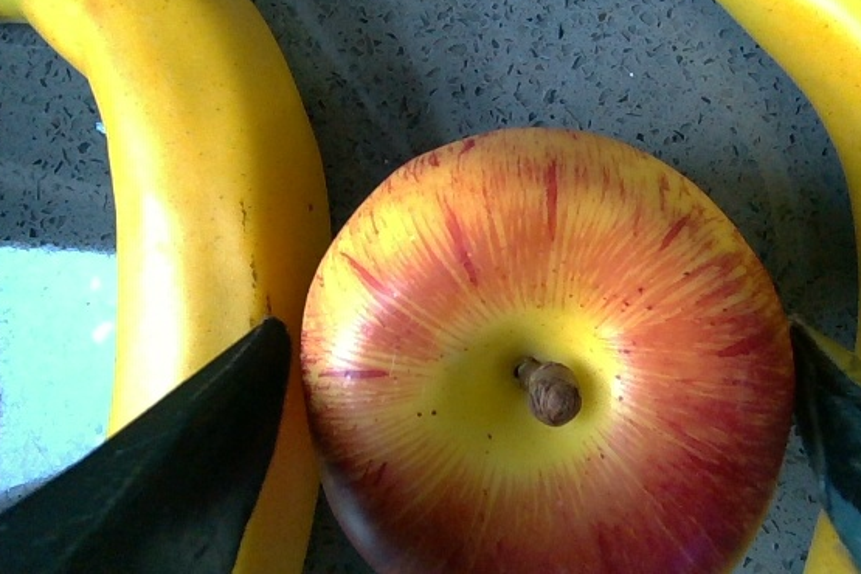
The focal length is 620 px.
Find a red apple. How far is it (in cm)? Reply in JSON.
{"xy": [514, 252], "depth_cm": 7.8}
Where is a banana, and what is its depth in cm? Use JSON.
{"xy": [214, 155], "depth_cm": 11.3}
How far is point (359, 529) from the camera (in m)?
0.082
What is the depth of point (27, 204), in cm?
15.5
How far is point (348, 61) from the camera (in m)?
0.155
